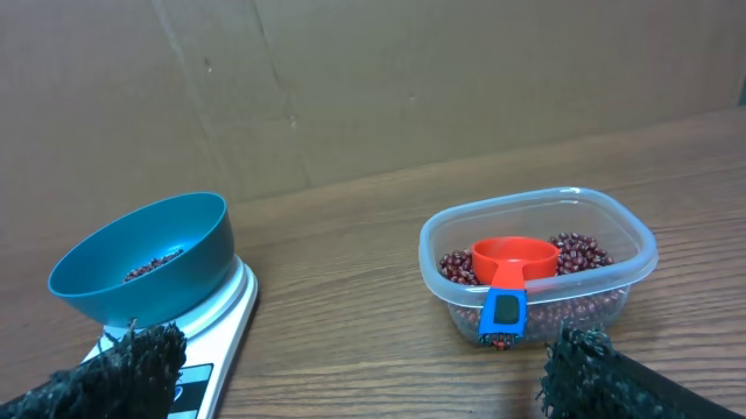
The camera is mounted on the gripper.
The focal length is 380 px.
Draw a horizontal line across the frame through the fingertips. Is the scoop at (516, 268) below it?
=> No.
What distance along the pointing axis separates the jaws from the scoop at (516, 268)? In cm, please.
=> The approach-axis offset between the TCP and the scoop at (516, 268) is 14.8 centimeters.
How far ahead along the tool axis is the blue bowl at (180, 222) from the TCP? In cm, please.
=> Along where the gripper points, the separation between its tips and the blue bowl is 32.5 centimeters.
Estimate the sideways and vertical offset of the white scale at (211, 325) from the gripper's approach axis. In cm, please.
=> To line the gripper up with the white scale at (211, 325) in its own frame, it should move 14.8 centimeters left and 17.3 centimeters down.
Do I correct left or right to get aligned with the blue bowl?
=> To line up with the blue bowl, the gripper must shift left.
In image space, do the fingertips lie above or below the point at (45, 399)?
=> The fingertips appear above the point at (45, 399) in the image.
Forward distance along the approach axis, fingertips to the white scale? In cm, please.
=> To be level with the white scale, the gripper must still advance 20.0 centimeters.
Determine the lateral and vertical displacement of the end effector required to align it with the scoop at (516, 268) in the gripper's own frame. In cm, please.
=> In the gripper's frame, pointing the fingers straight at the scoop at (516, 268) calls for a shift of 10.0 centimeters right and 7.5 centimeters down.
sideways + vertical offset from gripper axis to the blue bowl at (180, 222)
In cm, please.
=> Aligning the claw with the blue bowl at (180, 222) in gripper coordinates takes 22.7 centimeters left and 13.0 centimeters down.
